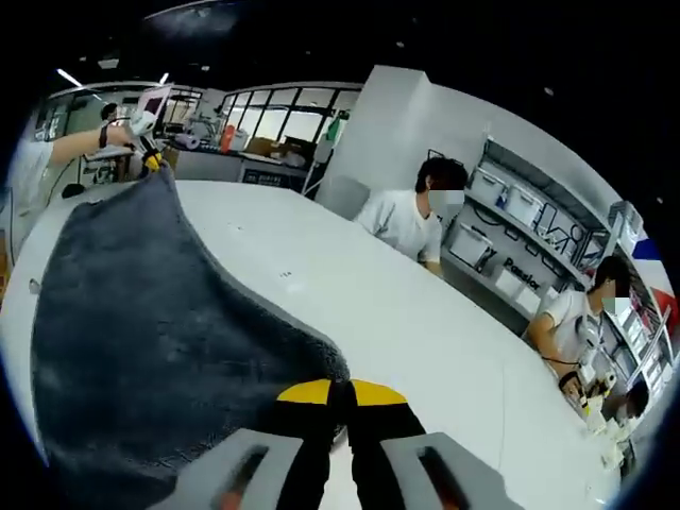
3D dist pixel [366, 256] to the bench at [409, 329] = 31 cm
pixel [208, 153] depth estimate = 155 cm
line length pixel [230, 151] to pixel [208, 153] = 44 cm
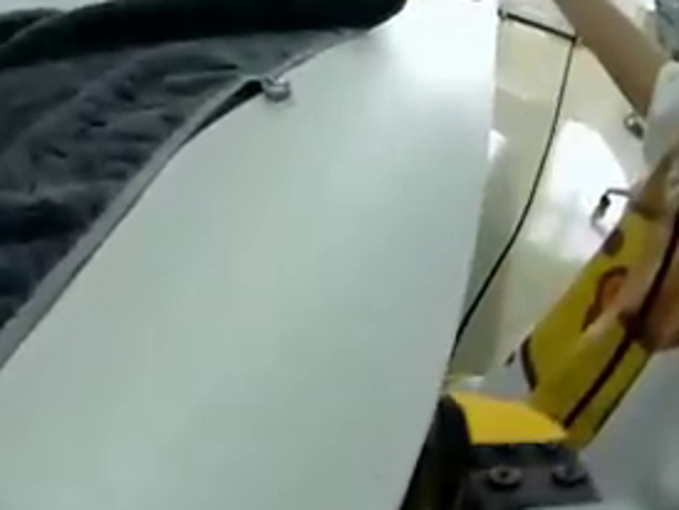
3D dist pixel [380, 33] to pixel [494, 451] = 57 cm
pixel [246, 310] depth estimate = 21 cm
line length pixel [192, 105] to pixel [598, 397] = 30 cm
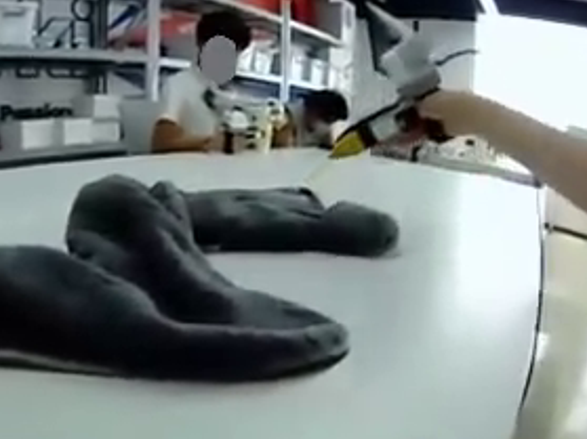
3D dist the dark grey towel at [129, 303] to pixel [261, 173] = 87 cm
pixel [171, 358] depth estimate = 23 cm
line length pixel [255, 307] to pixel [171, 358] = 9 cm
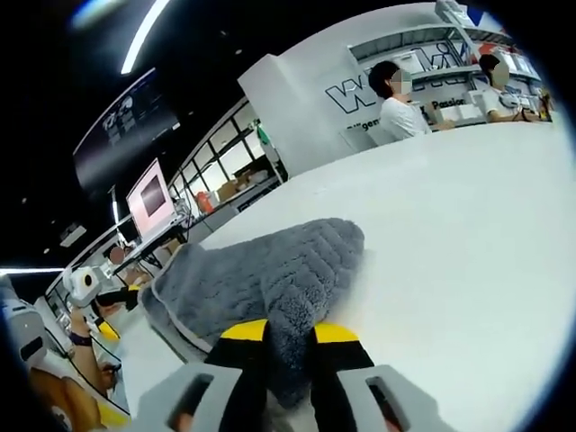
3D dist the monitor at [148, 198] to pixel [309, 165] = 229 cm
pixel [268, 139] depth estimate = 236 cm
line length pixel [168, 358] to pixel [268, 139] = 262 cm
